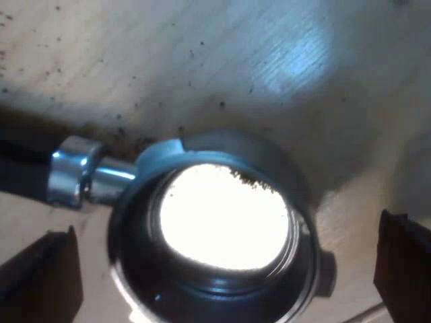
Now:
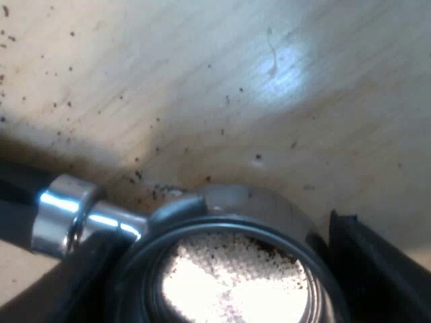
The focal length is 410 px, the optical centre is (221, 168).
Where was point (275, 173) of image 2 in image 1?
[238, 118]
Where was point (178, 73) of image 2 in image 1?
[147, 33]
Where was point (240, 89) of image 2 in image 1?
[201, 43]
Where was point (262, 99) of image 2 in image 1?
[221, 51]
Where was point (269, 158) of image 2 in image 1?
[231, 104]
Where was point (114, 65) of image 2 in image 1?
[94, 32]
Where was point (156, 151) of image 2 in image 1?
[135, 107]
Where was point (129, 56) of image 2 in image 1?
[106, 23]
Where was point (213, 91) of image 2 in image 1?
[178, 47]
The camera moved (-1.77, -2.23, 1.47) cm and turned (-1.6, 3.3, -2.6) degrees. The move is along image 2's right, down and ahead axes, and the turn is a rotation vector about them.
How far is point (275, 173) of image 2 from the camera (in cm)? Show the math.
Same point in image 1: (238, 118)
Lens distortion: small
Corrected for the turn = (238, 118) rotated by (1.6, -3.3, 2.6) degrees = (217, 107)
Parallax in y = 107 - 173 = -66 px
Pixels from centre = 107 - 168 = -61 px
Depth = (focal length × move down - pixels from centre × move ahead) / parallax = (410 × (-2.23) - (-61) × 1.47) / (-66) = (-914.3 - (-89.67)) / (-66) = -824.63 / (-66) = 12.5 cm
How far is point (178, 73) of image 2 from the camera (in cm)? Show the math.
Same point in image 1: (147, 33)
Lens distortion: small
Corrected for the turn = (147, 33) rotated by (1.6, -3.3, 2.6) degrees = (128, 15)
Parallax in y = 15 - 73 = -58 px
Pixels from centre = 15 - 168 = -153 px
Depth = (focal length × move down - pixels from centre × move ahead) / parallax = (410 × (-2.23) - (-153) × 1.47) / (-58) = (-914.3 - (-224.91)) / (-58) = -689.39 / (-58) = 11.9 cm
